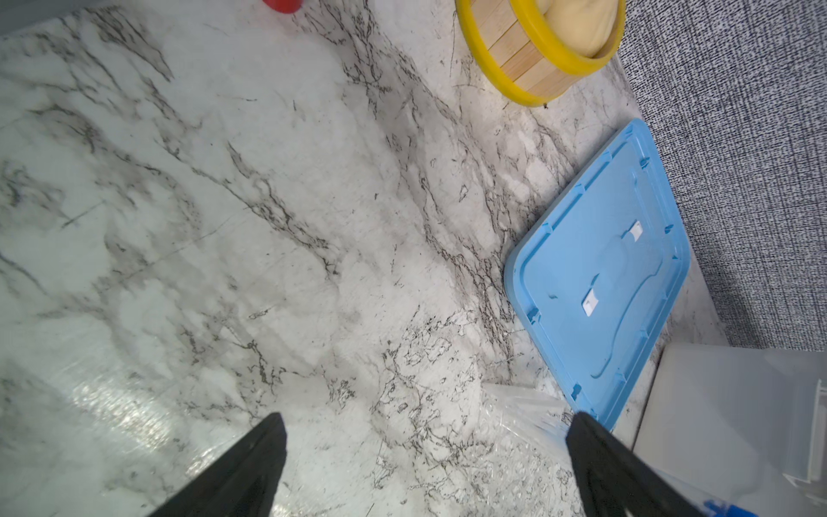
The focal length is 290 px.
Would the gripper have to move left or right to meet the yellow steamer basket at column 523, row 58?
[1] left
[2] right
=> [2] right
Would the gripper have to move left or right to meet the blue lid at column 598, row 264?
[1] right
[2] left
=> [1] right
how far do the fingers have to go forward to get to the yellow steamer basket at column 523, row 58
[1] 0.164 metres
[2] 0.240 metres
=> [2] 0.240 metres
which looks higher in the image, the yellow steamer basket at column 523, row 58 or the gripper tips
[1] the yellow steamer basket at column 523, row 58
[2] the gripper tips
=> [1] the yellow steamer basket at column 523, row 58
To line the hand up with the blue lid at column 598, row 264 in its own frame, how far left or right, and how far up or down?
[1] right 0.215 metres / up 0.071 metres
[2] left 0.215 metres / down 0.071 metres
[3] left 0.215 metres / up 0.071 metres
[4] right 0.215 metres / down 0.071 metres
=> [4] right 0.215 metres / down 0.071 metres
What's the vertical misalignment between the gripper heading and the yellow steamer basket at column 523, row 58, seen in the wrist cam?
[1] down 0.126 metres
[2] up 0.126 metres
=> [2] up 0.126 metres
